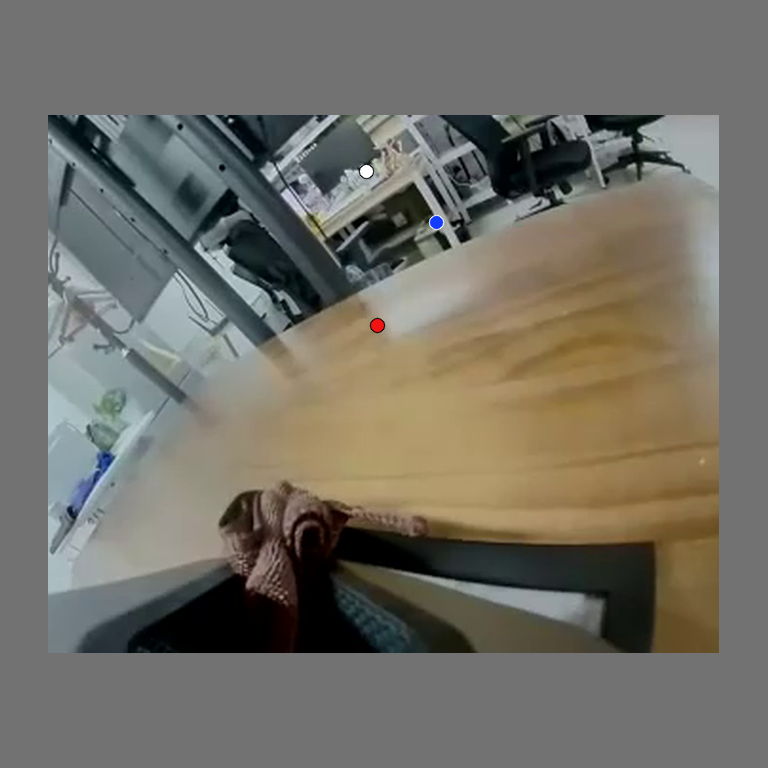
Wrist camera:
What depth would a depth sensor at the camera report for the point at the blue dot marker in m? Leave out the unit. 2.238
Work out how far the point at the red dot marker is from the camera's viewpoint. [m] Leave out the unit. 0.318
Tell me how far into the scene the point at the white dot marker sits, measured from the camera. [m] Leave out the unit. 2.033
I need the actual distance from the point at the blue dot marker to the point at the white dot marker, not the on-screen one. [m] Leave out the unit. 0.660
